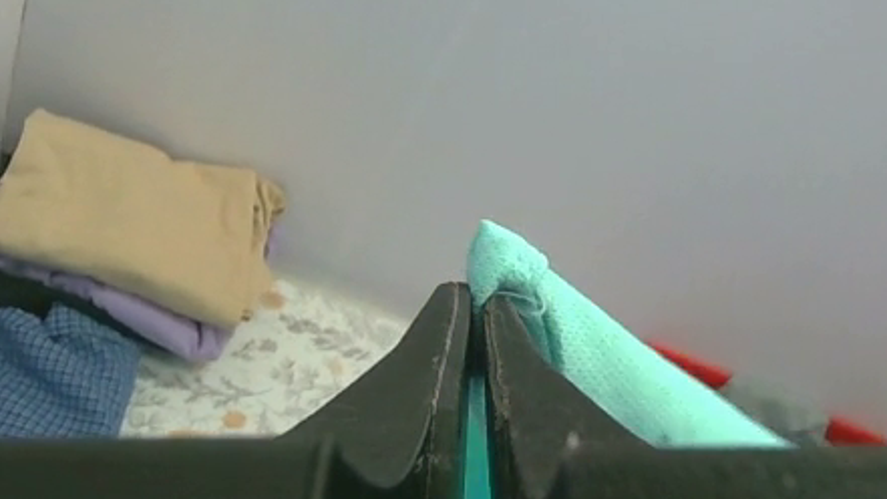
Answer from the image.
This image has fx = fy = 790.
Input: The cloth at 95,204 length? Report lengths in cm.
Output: 23.9 centimeters
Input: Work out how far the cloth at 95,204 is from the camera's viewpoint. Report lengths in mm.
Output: 700 millimeters
